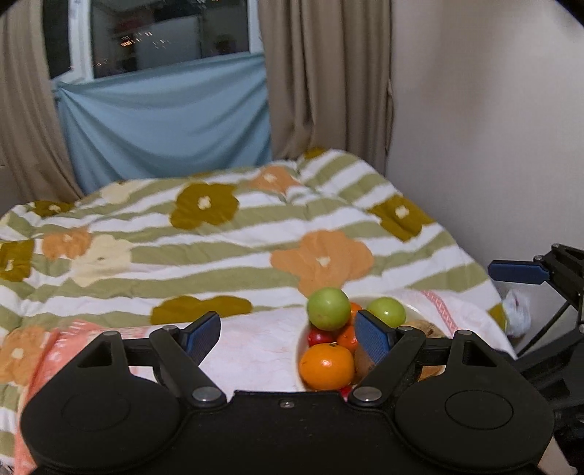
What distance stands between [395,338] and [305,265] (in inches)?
24.29

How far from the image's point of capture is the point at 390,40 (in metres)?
0.976

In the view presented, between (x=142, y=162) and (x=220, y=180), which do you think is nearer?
(x=220, y=180)

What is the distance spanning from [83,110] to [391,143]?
1653mm

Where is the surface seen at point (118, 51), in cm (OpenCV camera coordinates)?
(-86.7, -103.1, 88.8)

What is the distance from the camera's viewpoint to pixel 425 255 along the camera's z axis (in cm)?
70.8

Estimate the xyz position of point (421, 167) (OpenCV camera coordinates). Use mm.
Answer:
(613, -403, 1114)

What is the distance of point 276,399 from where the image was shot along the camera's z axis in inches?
2.42

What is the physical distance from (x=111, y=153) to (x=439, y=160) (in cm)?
160.8

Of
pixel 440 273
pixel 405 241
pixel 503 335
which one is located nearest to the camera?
pixel 503 335

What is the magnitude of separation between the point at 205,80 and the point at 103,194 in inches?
29.20

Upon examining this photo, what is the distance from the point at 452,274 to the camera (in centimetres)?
62.9

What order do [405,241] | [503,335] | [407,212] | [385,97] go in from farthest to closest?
1. [385,97]
2. [407,212]
3. [405,241]
4. [503,335]

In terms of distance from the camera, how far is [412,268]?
2.237ft

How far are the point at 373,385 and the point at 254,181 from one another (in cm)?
107.2

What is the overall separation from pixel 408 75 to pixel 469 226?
739 millimetres

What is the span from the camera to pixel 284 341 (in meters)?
0.344

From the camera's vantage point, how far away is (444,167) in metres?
0.963

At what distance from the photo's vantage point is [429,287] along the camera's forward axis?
62.4 centimetres

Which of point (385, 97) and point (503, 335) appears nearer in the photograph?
point (503, 335)

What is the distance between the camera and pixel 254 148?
1395mm

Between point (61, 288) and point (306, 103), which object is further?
point (306, 103)

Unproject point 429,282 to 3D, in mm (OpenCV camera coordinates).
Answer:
(360, 71, 632)
